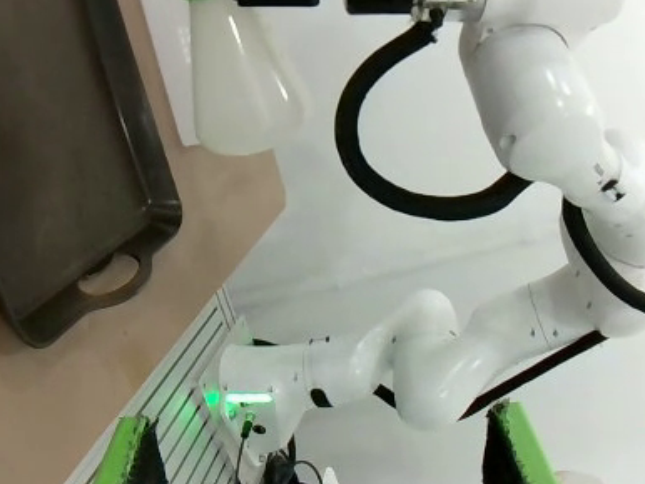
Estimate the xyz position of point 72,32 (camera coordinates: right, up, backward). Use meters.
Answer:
(-0.234, 0.198, -0.513)

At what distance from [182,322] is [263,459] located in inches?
21.09

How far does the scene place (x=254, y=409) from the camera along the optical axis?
38.91 inches

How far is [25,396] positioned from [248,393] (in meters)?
0.621

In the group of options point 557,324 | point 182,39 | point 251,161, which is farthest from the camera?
point 251,161

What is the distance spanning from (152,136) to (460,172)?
1.297 meters

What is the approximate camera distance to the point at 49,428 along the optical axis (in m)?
0.397

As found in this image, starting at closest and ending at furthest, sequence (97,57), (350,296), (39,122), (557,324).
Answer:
(39,122) → (97,57) → (557,324) → (350,296)

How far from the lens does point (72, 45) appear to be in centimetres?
51.2

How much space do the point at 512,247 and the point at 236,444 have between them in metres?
1.148

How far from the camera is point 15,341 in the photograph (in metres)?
0.387

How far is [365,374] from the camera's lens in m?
0.985

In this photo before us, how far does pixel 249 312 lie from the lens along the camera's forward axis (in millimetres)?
2028

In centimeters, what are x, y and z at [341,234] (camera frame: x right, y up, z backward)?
(6.1, 2.4, -190.9)

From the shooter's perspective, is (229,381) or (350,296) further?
(350,296)

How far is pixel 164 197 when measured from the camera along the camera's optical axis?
0.602 meters

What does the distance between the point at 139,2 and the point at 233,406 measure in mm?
651

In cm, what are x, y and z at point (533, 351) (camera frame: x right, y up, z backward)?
(32.4, -16.7, -88.0)

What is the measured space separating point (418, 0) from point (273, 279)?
1608 mm

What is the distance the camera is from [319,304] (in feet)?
6.593

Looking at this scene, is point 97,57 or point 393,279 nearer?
point 97,57

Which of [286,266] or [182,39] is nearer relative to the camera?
[182,39]

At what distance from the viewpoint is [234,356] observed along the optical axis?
1024 millimetres
